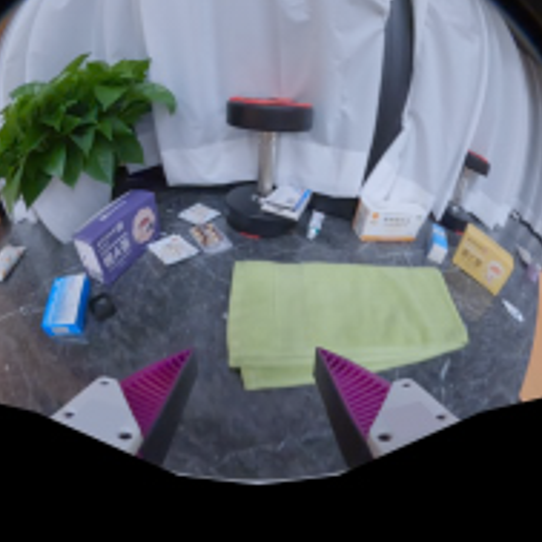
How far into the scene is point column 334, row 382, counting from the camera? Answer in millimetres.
approx. 113 mm
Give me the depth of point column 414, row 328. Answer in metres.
approx. 0.331 m
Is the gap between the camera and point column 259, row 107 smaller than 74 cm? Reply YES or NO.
YES
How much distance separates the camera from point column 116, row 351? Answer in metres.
approx. 0.282 m
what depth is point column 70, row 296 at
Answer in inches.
approx. 11.8 in
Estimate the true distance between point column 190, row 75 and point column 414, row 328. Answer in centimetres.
approx. 59.1 cm
